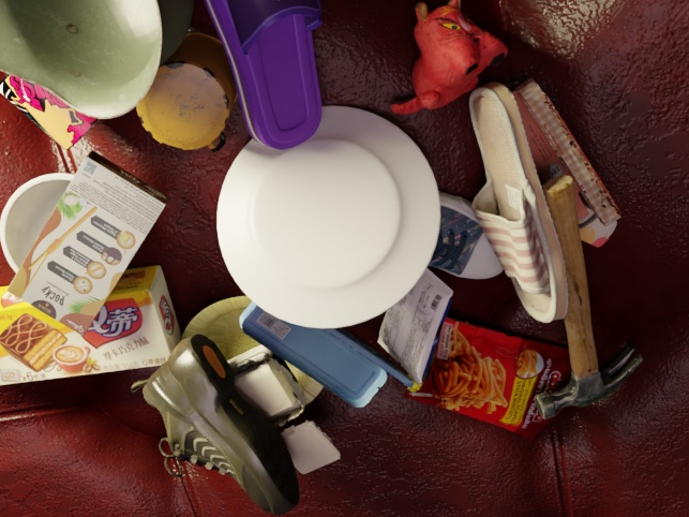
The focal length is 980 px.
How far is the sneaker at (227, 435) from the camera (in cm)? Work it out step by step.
Edges: (172, 350), (291, 510)
Real size across the view ≈ 23.2 cm
Size in the image = √((291 − 172)² + (510 − 350)²) = 199 px
Distance from the camera = focal length × real size / size in the image = 980 × 23.2 / 199 = 114.3 cm
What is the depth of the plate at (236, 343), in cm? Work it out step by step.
Edges: (192, 318), (323, 389)
Real size across the view ≈ 18.4 cm
Size in the image = √((323 − 192)² + (389 − 318)²) = 149 px
Distance from the camera = focal length × real size / size in the image = 980 × 18.4 / 149 = 121.0 cm
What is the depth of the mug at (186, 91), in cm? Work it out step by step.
Edges: (190, 32), (190, 150)
Real size across the view ≈ 12.4 cm
Size in the image = 150 − 32 = 118 px
Distance from the camera = focal length × real size / size in the image = 980 × 12.4 / 118 = 103.0 cm
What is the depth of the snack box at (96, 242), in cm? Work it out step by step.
Edges: (131, 174), (44, 313)
Real size across the view ≈ 18.4 cm
Size in the image = √((131 − 44)² + (313 − 174)²) = 164 px
Distance from the camera = focal length × real size / size in the image = 980 × 18.4 / 164 = 110.0 cm
